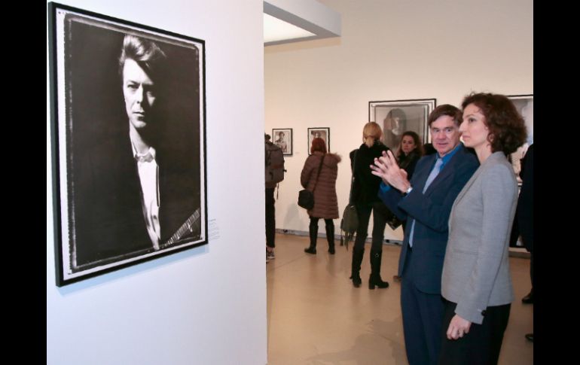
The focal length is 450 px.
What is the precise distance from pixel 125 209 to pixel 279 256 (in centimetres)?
604

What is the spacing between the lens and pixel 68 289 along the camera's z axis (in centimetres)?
214

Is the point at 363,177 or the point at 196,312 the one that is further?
the point at 363,177

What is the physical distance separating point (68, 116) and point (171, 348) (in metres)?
1.54

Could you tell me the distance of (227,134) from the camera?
3.16 meters

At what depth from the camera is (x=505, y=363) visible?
4.04 meters

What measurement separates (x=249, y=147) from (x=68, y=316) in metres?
1.75

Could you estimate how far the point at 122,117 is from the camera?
7.55 feet

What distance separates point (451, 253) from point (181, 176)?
1.63 metres

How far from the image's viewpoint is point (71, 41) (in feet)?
6.63

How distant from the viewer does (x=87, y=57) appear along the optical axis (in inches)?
82.5

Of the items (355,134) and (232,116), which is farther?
(355,134)

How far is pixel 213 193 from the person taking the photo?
3059 millimetres

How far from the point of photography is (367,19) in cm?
916

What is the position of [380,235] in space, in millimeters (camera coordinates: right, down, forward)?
(1263, 740, 6281)

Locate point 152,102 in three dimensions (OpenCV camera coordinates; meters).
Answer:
(-0.76, -0.44, 2.48)

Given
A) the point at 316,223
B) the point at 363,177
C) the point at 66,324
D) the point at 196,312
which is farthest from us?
the point at 316,223

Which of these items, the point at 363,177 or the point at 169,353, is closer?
the point at 169,353

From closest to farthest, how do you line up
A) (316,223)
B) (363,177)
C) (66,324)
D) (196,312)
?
(66,324) < (196,312) < (363,177) < (316,223)

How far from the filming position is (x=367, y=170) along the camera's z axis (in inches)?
241

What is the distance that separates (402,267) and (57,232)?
7.27 ft

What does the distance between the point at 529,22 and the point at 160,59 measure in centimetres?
749

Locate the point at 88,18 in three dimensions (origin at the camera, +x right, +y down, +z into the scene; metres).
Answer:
(-0.95, -0.77, 2.11)
